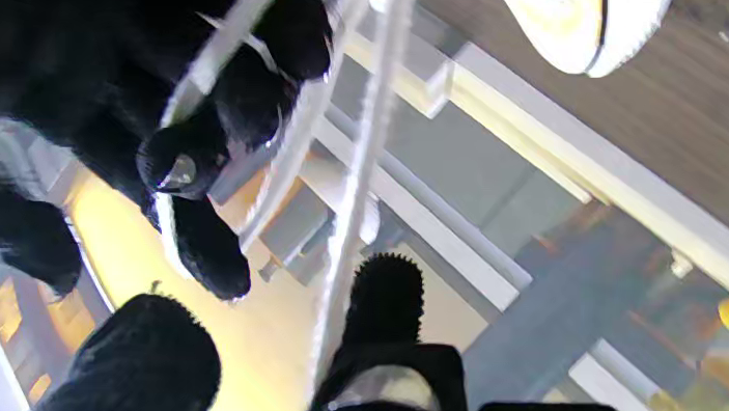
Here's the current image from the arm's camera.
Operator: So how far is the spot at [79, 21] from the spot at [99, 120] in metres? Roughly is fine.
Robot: 0.03 meters
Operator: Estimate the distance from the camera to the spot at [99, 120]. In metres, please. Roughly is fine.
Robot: 0.20 meters
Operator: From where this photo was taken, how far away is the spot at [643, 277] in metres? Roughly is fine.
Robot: 0.44 meters
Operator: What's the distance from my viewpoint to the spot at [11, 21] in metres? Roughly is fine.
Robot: 0.18 meters
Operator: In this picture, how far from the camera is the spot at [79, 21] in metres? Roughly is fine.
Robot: 0.18 meters
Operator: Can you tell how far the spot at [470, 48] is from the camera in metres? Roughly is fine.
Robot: 0.60 meters
